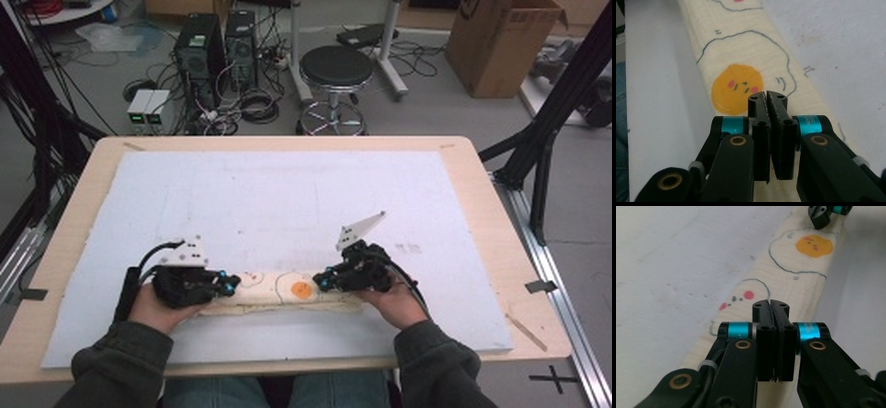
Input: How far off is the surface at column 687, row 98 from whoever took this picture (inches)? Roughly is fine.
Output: 7in
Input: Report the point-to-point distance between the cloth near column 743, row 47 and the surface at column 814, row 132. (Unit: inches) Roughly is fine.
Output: 3in
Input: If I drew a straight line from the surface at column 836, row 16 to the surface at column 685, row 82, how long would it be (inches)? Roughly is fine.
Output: 6in
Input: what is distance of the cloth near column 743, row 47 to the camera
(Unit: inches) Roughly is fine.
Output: 5in
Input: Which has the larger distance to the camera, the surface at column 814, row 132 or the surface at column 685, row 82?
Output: the surface at column 685, row 82
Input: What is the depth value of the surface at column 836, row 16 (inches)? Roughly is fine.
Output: 7in
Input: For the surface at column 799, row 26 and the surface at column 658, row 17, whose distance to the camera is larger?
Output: the surface at column 658, row 17
